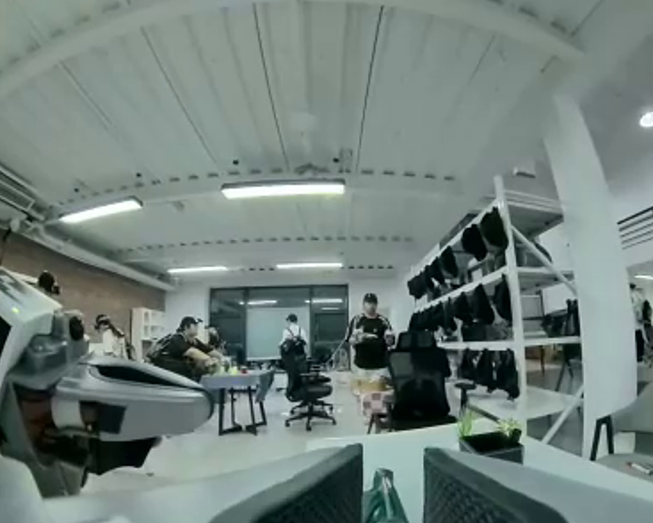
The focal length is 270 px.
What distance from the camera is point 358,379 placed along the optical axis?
211.7 cm

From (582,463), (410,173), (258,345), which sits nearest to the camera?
(582,463)

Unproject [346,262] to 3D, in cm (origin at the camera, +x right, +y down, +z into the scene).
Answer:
(33.7, 1.0, 479.6)

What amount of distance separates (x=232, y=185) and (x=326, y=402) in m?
3.249

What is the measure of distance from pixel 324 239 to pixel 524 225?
3423 millimetres

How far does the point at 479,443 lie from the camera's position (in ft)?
1.145

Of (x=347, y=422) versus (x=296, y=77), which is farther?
(x=347, y=422)

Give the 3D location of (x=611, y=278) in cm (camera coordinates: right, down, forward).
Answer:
(146.4, 0.8, 93.1)

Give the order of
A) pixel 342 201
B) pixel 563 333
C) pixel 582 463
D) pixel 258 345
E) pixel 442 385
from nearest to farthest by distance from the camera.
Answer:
pixel 582 463 → pixel 563 333 → pixel 442 385 → pixel 342 201 → pixel 258 345

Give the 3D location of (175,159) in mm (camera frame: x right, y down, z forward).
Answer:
(-1508, -1035, 2637)

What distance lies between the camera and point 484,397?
1.471 metres

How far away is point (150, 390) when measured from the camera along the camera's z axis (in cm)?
15.9

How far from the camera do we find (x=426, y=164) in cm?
261.9

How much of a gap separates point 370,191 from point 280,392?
4307mm

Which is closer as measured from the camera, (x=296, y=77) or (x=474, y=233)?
(x=474, y=233)

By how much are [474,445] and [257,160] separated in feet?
9.486

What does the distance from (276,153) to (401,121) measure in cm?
118.3

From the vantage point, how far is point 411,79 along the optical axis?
1.730 metres

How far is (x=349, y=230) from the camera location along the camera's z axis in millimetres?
4315

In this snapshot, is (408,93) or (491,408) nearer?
(491,408)

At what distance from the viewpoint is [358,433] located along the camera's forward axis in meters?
2.677

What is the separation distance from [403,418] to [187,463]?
6.900 ft

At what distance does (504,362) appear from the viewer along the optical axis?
1.128 m
